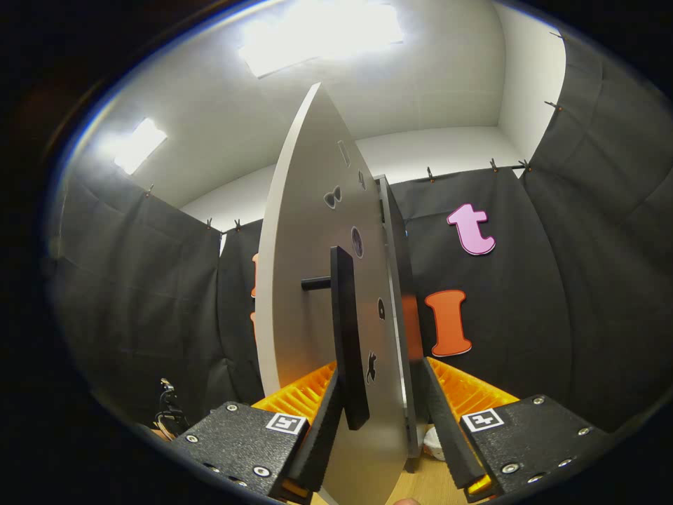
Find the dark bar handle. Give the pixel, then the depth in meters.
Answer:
[345,337], 0.137 meters

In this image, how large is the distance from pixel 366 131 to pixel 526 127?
1.64m

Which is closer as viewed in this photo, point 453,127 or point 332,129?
point 332,129

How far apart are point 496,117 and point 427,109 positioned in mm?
856

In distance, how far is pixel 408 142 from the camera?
6.319ft

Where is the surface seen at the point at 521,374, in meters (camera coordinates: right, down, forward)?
(0.625, 0.500, 0.476)

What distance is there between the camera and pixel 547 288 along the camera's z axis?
1.767ft

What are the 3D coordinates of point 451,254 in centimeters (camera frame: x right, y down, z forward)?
(44.2, 0.6, 78.9)

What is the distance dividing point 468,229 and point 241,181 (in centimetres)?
250.2

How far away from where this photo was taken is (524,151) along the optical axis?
1352 mm

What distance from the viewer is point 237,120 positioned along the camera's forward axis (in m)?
1.69

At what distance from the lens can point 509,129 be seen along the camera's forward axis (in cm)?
147.9

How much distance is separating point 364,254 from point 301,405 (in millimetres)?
257

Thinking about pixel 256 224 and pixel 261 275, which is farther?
pixel 256 224

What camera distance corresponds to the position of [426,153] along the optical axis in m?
1.80

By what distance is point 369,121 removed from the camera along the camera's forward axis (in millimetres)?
1893

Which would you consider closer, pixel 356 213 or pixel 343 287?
pixel 343 287

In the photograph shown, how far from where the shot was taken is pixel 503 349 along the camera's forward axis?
557 mm

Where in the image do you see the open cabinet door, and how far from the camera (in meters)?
(302, 280), 0.161 meters
